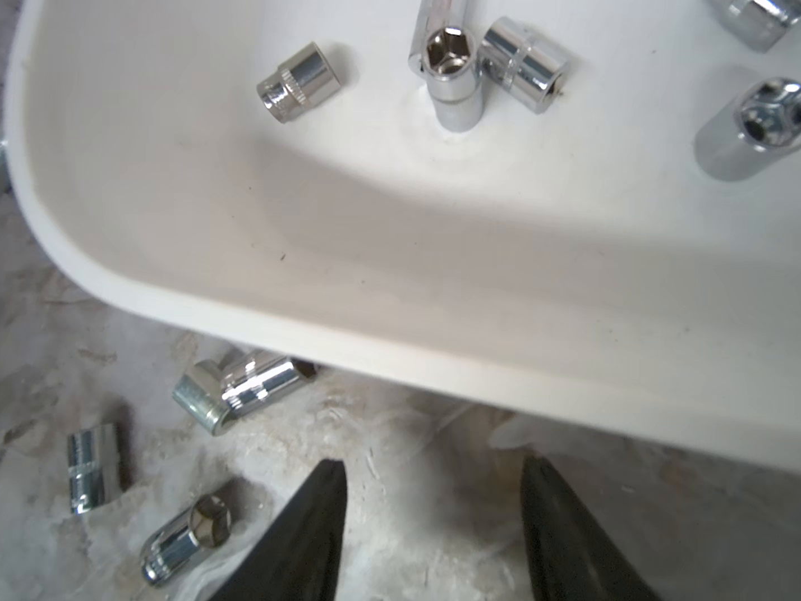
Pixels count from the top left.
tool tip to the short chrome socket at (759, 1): 153 millimetres.
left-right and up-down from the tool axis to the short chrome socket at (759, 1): Right: 93 millimetres and up: 102 millimetres.
